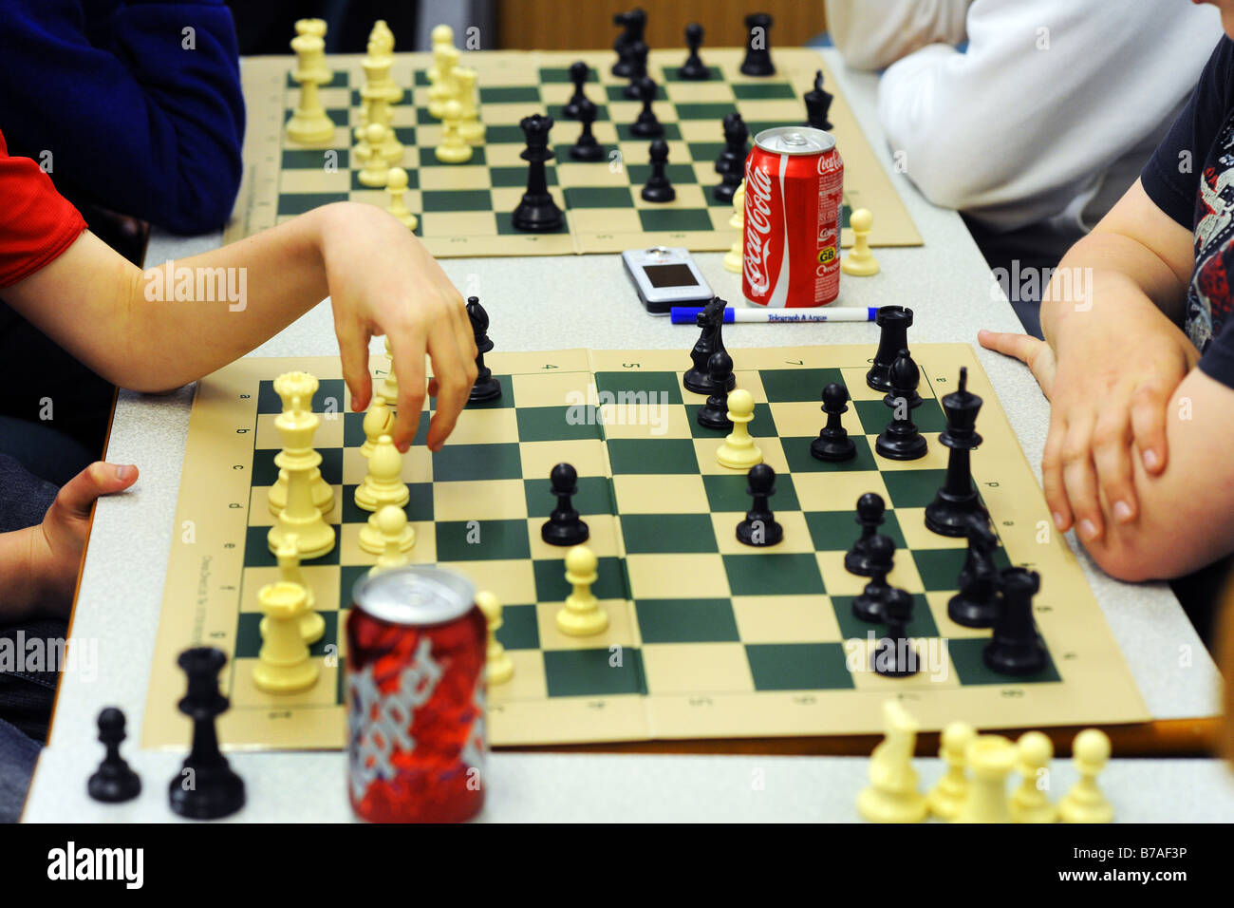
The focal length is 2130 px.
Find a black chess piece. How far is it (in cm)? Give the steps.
Pixel: (205, 755)
Edge pixels: (201, 646), (208, 820)
Apparent size = √((208 - 201)² + (820 - 646)²) = 174 px
Real size ≈ 8.2 cm
Depth = focal length · real size / apparent size = 2130 · 8.2 / 174 = 100.4 cm
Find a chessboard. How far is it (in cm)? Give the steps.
Pixel: (645, 551)
Edge pixels: (179, 537), (1082, 580)
Apparent size = √((1082 - 179)² + (580 - 537)²) = 904 px
Real size ≈ 51.2 cm
Depth = focal length · real size / apparent size = 2130 · 51.2 / 904 = 120.6 cm
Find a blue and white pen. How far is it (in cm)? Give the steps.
Pixel: (777, 314)
Edge pixels: (669, 314), (876, 312)
Apparent size = √((876 - 669)² + (314 - 312)²) = 207 px
Real size ≈ 14.4 cm
Depth = focal length · real size / apparent size = 2130 · 14.4 / 207 = 148.2 cm
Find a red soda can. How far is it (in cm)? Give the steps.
Pixel: (416, 698)
Edge pixels: (416, 565), (416, 822)
Apparent size = 822 - 565 = 257 px
Real size ≈ 11.5 cm
Depth = focal length · real size / apparent size = 2130 · 11.5 / 257 = 95.3 cm
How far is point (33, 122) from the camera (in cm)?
151.4
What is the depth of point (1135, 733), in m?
1.094
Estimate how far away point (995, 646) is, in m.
1.125
